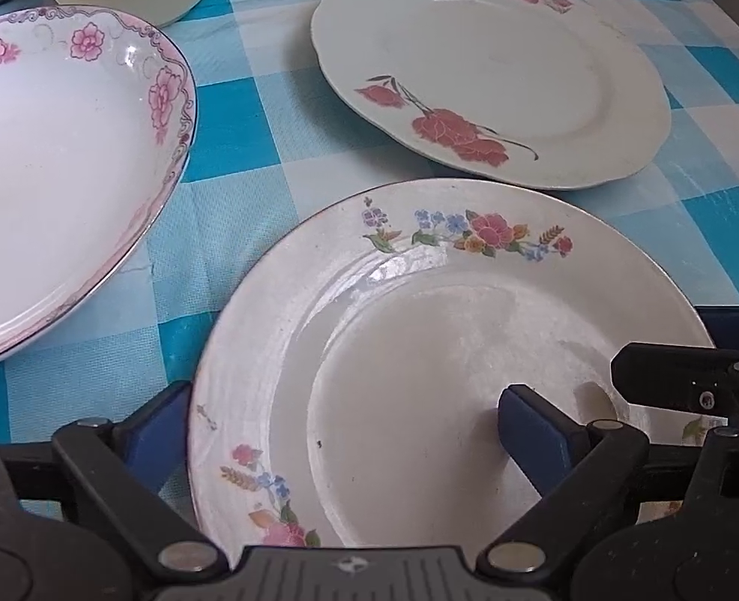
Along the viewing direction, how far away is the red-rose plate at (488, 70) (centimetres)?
23.9 cm

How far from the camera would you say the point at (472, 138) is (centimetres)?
20.7 cm

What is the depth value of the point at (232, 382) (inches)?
5.6 in

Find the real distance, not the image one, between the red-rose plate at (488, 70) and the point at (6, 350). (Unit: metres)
0.224 m

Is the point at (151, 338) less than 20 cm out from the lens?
yes

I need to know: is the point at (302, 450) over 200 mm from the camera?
no

